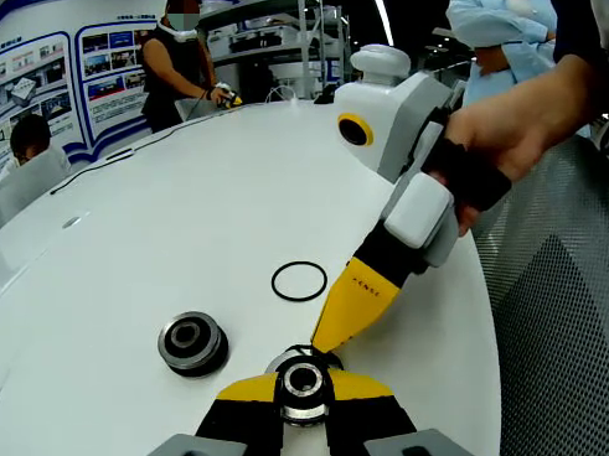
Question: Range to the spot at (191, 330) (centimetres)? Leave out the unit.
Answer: 14.0

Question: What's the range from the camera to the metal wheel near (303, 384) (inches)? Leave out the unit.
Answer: 4.5

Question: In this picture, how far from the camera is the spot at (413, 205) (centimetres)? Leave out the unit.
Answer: 11.2

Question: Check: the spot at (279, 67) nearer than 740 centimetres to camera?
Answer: yes

